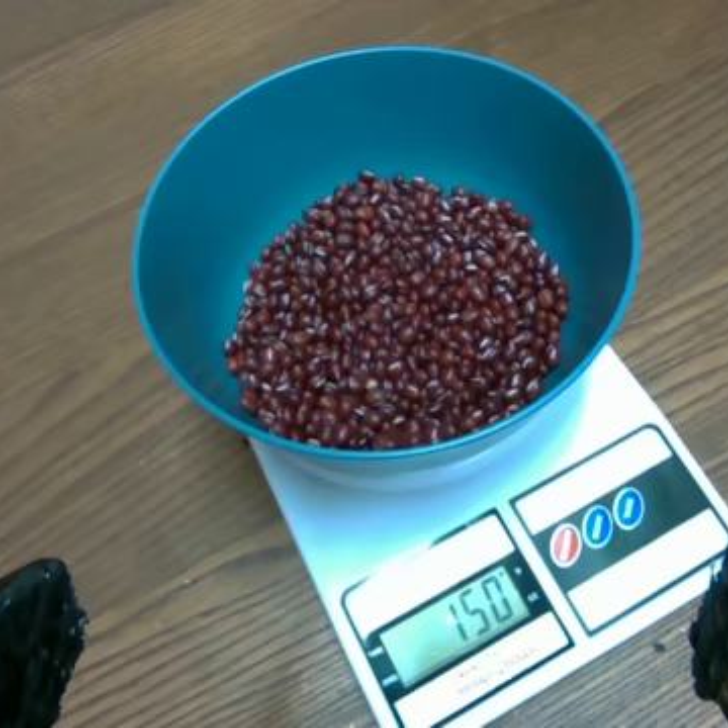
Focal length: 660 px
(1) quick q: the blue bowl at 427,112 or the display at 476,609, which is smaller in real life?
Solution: The display
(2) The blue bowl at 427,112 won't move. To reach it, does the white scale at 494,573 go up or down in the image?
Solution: Up
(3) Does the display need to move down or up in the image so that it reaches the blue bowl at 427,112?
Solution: Up
